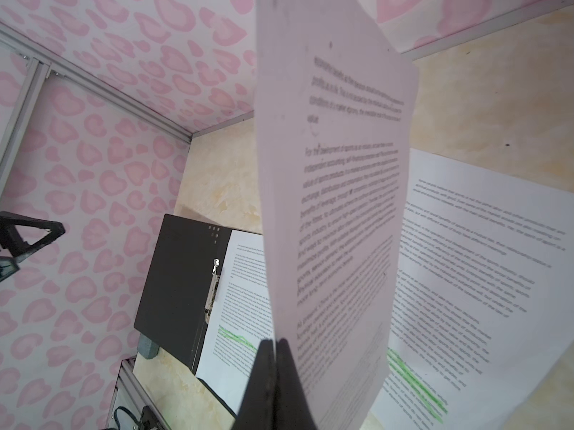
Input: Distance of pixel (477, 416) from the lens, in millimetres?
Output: Somewhere near 245 millimetres.
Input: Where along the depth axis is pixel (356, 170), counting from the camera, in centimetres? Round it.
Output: The depth is 12 centimetres.
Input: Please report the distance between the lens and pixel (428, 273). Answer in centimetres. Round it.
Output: Looks like 30 centimetres.
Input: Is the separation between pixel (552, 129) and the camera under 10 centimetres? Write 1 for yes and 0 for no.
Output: 0
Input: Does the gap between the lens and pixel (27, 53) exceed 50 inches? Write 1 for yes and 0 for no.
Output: 0
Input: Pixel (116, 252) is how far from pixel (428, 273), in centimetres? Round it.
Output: About 82 centimetres apart.
